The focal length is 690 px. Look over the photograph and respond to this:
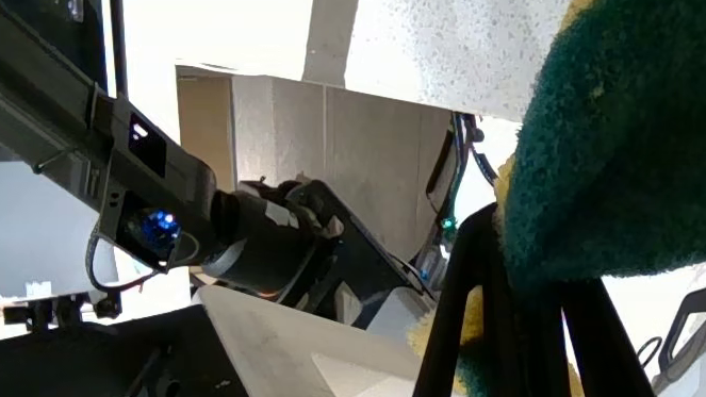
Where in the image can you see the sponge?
[705, 87]

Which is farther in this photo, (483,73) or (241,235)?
(241,235)

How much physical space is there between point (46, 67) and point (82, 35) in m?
0.949

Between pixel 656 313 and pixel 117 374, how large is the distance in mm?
987

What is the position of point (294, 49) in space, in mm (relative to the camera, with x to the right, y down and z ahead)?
(-53, -141, 686)

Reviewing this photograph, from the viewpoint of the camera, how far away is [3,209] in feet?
5.470

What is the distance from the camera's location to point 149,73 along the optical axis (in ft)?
4.401

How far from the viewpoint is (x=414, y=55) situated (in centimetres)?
48.5

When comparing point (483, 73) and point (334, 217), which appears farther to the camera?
point (334, 217)

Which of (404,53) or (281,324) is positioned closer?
(281,324)

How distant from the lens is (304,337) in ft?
1.140

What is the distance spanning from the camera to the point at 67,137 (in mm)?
521

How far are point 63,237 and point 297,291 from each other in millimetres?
1263

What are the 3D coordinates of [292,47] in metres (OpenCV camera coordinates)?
(-0.055, -0.143, 0.686)

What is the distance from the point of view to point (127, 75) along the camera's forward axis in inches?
56.72

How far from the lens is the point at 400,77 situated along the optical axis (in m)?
0.503

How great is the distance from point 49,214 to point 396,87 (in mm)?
1408

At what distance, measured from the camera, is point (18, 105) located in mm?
498
